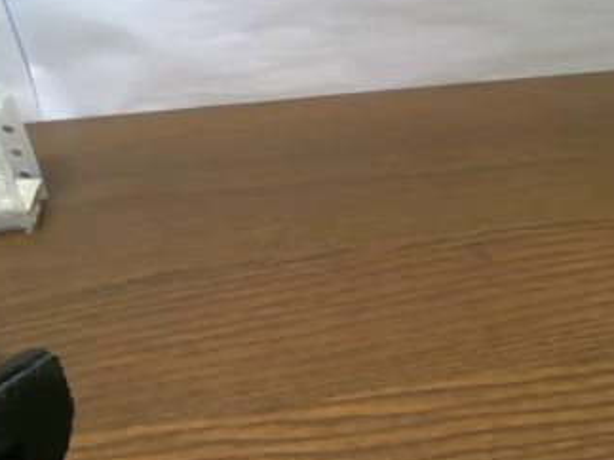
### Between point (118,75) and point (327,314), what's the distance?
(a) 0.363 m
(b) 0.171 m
a

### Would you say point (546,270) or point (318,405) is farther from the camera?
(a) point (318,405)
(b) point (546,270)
b

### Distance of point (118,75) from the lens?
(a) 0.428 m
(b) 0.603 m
b

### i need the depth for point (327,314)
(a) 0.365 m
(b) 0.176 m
a

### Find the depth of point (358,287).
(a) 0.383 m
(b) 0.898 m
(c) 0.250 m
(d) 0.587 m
a

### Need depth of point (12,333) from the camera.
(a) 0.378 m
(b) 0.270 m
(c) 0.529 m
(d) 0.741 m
a

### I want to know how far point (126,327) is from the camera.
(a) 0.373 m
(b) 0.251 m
a

